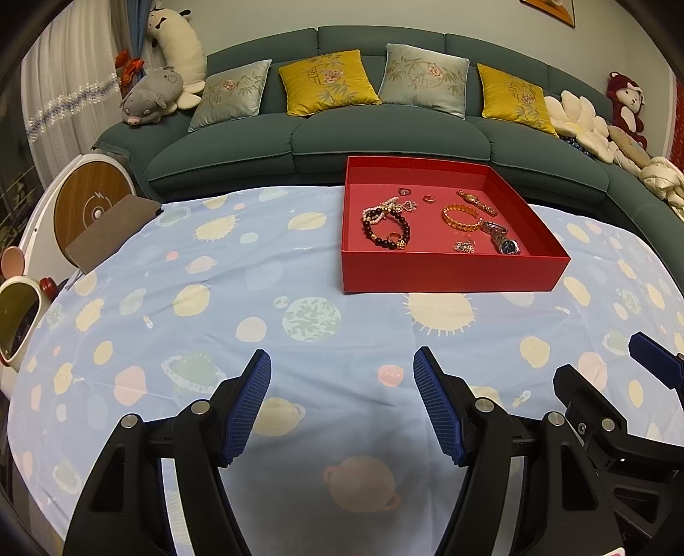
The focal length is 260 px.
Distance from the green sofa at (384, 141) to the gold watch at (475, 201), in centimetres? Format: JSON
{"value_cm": 54.3}
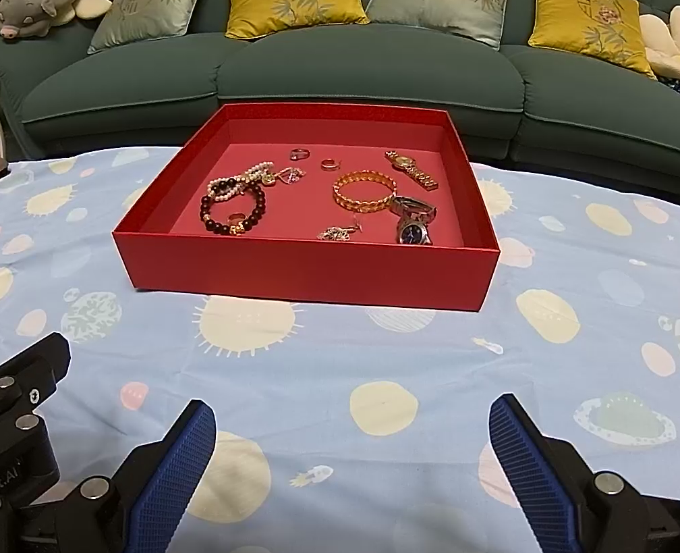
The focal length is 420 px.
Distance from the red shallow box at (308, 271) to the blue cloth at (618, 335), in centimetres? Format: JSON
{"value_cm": 21.4}
